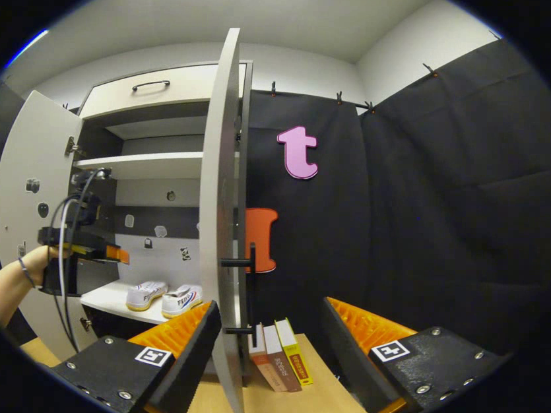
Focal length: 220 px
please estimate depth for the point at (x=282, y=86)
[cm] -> About 136.3cm from the camera.
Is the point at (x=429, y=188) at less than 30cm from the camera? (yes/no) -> No.
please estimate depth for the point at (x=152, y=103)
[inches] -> Looks like 16.3in.
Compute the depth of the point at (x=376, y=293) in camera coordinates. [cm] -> Estimated at 84.3cm.
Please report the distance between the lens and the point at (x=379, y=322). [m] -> Around 0.095m.
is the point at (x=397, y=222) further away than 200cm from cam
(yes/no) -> No.
